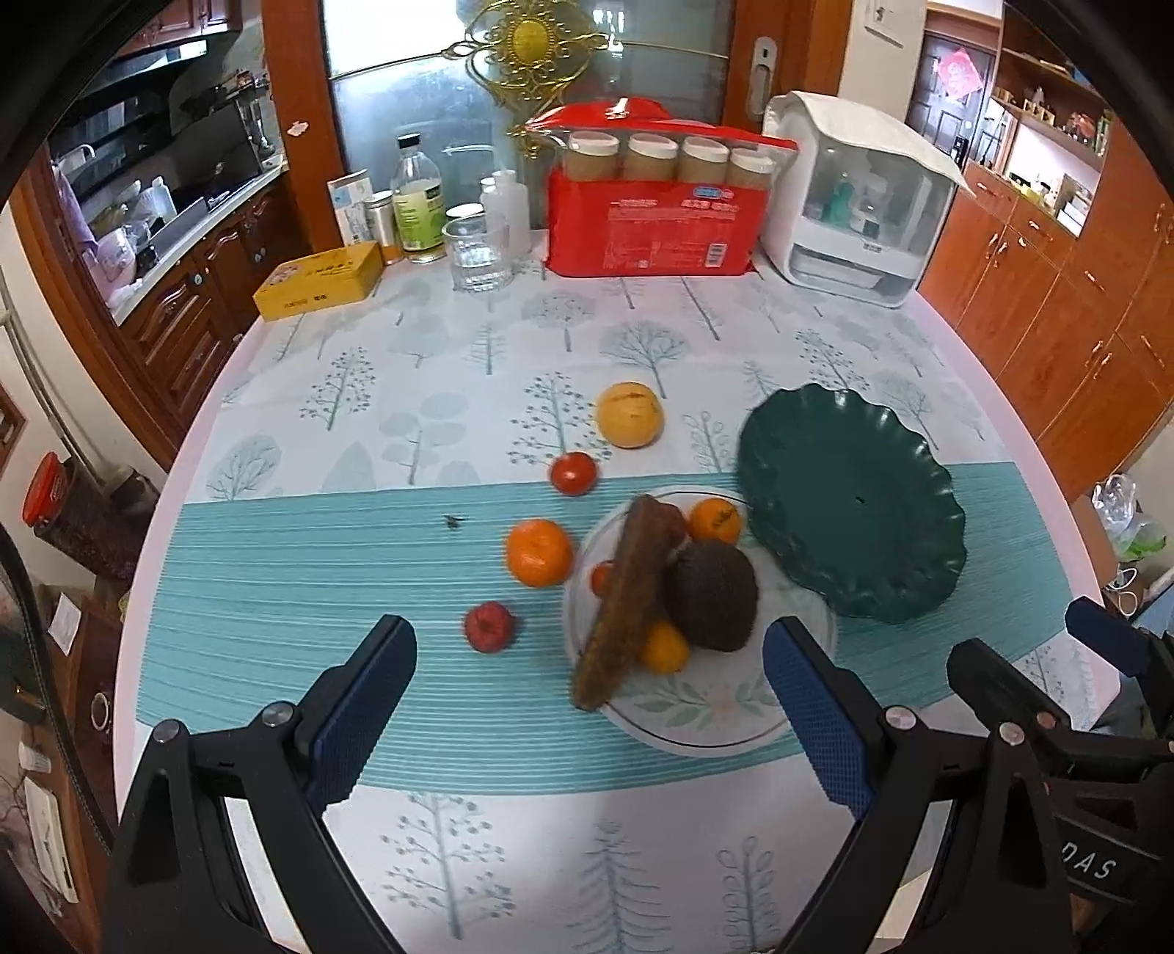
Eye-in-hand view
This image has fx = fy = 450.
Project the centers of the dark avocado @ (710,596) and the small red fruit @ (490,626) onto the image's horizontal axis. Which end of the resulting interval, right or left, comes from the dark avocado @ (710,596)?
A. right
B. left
A
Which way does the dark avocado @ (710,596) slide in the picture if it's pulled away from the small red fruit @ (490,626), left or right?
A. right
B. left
A
